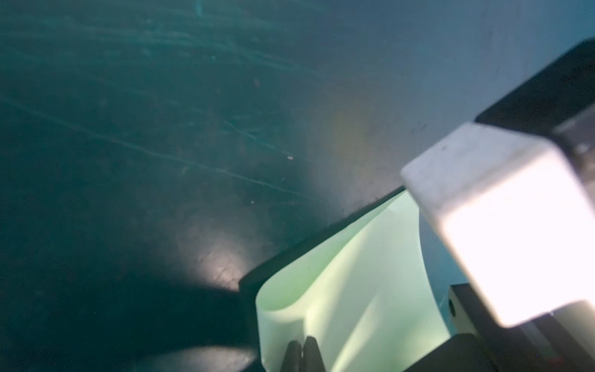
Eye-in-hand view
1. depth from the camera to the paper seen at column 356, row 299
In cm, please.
approximately 11.1 cm
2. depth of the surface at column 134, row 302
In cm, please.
approximately 6.3 cm
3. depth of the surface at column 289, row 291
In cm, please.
approximately 8.9 cm
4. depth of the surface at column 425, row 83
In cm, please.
approximately 12.0 cm
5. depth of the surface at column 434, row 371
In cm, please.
approximately 9.3 cm
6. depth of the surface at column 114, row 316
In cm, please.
approximately 6.1 cm
